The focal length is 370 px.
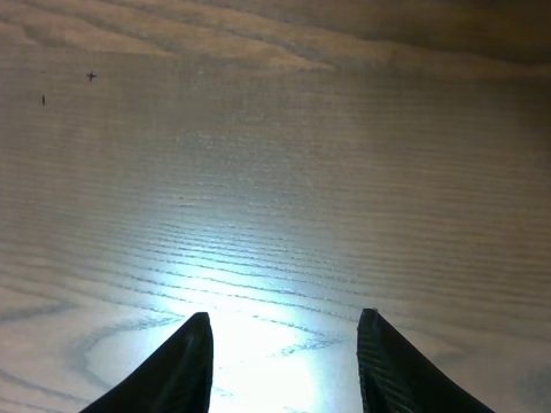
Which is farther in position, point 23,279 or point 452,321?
point 23,279

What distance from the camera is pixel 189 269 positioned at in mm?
263

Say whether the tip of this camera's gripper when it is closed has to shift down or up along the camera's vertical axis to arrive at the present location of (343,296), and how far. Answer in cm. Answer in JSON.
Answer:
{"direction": "down", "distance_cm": 2.8}

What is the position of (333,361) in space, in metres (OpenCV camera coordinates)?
(0.041, 0.110, 0.262)

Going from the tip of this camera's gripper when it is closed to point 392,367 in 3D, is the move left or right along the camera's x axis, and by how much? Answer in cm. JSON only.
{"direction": "right", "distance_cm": 1.9}

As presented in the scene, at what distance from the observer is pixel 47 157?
0.862 feet

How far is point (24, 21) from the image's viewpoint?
25.2 cm

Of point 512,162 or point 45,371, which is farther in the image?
point 45,371

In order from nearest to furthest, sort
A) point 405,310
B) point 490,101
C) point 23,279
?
point 490,101
point 405,310
point 23,279

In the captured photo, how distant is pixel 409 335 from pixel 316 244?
0.297ft

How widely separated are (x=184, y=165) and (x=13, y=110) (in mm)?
127

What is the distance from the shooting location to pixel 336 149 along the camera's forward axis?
24.4cm

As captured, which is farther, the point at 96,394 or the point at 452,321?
the point at 96,394

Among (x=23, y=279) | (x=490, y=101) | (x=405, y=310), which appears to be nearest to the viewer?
(x=490, y=101)

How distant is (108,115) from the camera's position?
25.5cm

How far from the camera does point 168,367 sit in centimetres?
6.5

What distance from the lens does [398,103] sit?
0.778 ft

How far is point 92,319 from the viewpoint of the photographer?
0.901 ft

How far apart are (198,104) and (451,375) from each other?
0.836 ft

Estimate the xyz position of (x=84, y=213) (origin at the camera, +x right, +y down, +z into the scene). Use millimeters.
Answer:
(-135, 5, 265)

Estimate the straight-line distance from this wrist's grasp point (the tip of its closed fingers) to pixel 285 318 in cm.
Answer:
17.2

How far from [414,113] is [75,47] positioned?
0.23 metres

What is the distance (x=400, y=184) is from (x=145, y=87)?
0.18 meters

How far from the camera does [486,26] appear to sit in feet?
0.74

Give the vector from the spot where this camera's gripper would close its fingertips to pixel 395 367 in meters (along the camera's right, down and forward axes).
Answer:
(0.020, -0.006, -0.030)

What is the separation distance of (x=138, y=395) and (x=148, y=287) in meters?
0.22

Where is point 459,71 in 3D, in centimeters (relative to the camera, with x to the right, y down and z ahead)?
(11.7, -8.5, 23.1)
